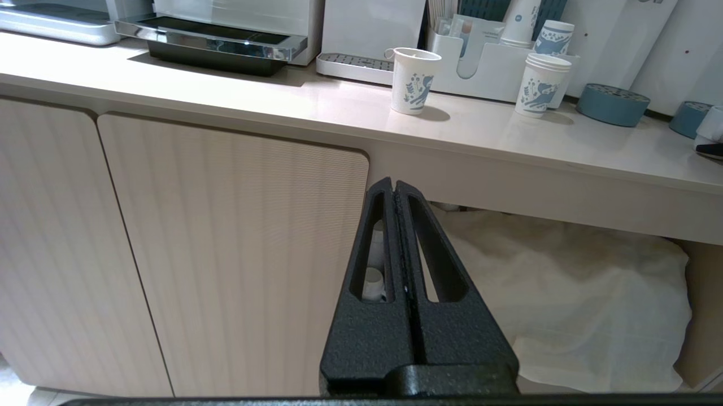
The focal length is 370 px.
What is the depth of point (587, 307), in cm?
80.1
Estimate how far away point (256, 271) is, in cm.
67.6
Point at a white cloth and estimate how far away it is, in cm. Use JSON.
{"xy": [580, 283], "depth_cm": 79.1}
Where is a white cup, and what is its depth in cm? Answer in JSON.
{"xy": [521, 17], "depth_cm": 71.1}
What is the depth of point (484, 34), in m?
0.661
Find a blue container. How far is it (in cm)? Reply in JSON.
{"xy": [611, 105], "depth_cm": 70.7}
